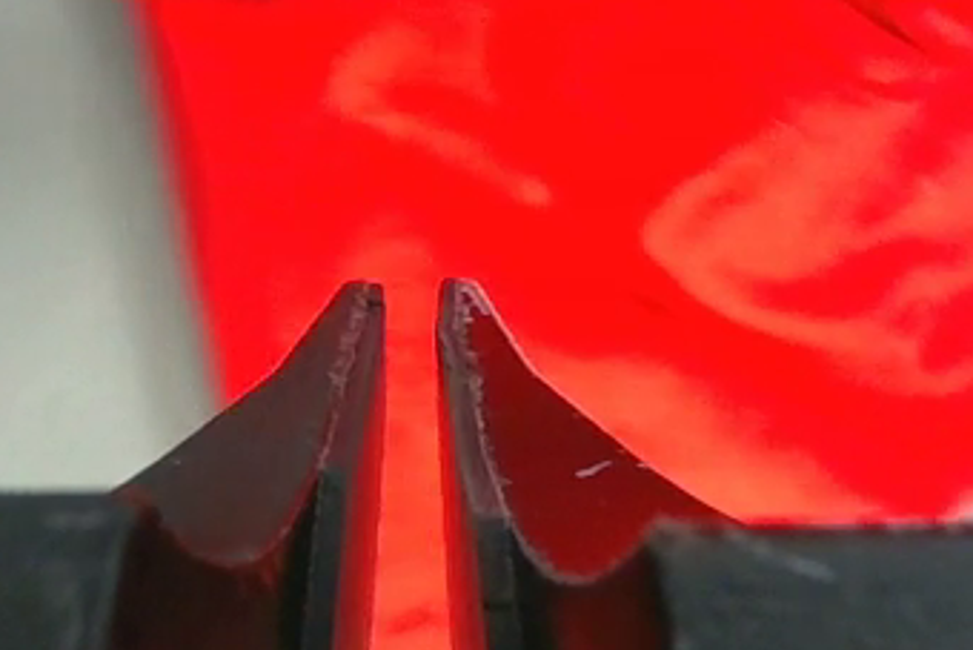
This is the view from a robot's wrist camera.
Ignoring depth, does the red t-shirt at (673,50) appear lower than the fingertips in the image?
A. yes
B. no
B.
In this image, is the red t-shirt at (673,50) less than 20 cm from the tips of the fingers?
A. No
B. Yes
B.
